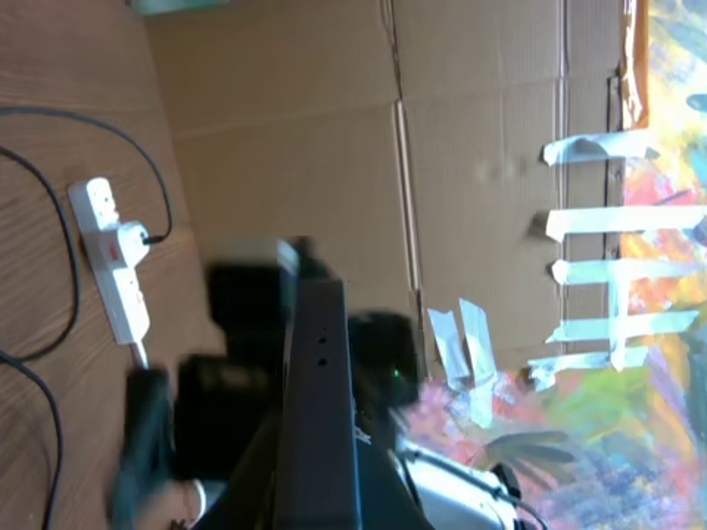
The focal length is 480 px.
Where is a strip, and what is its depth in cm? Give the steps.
Pixel: (616, 218)
Endpoints: (546, 226), (702, 217)
Apparent span = sqrt((702 - 546)^2 + (226 - 217)^2) = 156 px
Physical span ≈ 31.0 cm
Depth = focal length * physical span / apparent span = 480 * 31.0 / 156 = 95.4 cm
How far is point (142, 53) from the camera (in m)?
0.830
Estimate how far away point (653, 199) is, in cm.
93.4
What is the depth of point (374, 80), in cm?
87.7
